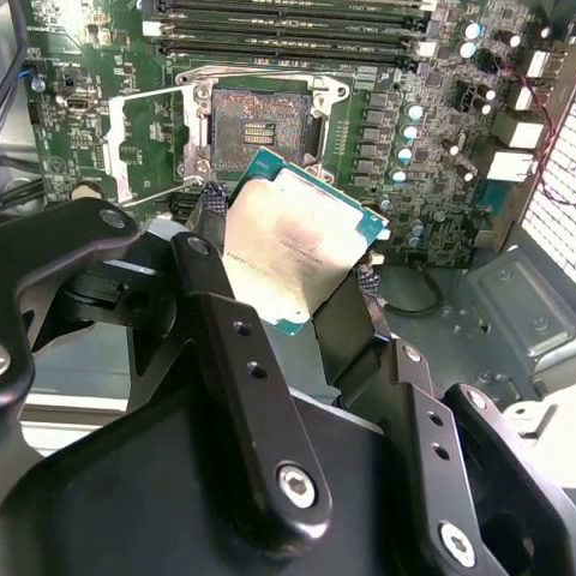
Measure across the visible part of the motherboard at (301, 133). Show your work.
True size ≈ 30.2 cm
Endpoints: (35, 133), (541, 133)
Size in pixels = 541 - 35 = 506 px
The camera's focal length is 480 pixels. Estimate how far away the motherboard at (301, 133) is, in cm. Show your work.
Distance = focal length × true size / size in pixels = 480 × 30.2 / 506 = 28.6 cm
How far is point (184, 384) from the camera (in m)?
0.089
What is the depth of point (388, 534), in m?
0.070
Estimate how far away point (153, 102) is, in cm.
28.8
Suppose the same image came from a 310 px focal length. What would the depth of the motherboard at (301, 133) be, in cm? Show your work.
Distance = focal length × true size / size in pixels = 310 × 30.2 / 506 = 18.5 cm
